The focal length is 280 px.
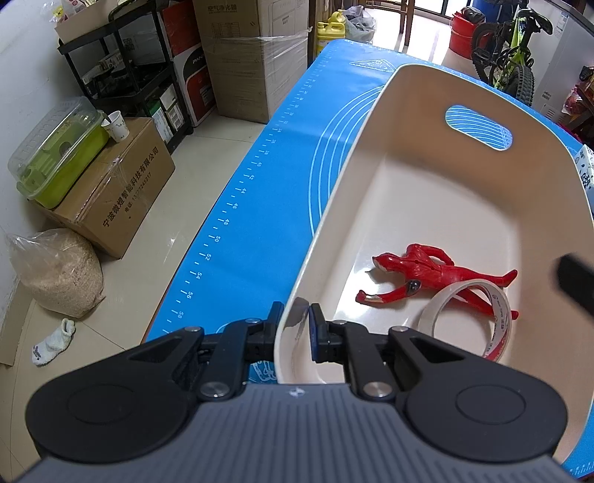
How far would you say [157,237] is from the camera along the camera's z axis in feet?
2.499

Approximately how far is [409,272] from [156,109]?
3.015ft

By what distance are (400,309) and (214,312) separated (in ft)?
0.510

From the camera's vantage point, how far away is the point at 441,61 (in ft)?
4.595

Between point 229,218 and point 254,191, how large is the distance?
0.039 m

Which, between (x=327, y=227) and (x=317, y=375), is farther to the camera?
(x=317, y=375)

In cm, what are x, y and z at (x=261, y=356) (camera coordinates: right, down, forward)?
(-1.4, 4.0, 9.1)

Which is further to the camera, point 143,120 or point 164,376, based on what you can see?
point 143,120

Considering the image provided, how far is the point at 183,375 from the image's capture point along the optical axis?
0.064 m

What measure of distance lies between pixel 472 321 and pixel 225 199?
265 millimetres

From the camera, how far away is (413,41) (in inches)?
59.76

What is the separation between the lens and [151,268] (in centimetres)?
71.7

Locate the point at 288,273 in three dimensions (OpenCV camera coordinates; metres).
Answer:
(-0.010, 0.027, 0.236)

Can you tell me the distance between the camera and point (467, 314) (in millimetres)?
210

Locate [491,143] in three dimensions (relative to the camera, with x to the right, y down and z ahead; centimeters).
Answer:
(28.8, -14.9, 32.5)

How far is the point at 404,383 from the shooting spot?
7.1 cm

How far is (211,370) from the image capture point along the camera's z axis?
65 mm

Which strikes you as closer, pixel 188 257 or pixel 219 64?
pixel 188 257

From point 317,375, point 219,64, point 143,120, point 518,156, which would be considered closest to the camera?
point 317,375

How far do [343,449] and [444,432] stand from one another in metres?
0.022

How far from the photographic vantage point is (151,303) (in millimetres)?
671

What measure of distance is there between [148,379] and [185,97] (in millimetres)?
1053

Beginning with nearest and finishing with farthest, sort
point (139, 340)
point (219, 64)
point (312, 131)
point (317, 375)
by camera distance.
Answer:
point (317, 375), point (312, 131), point (139, 340), point (219, 64)
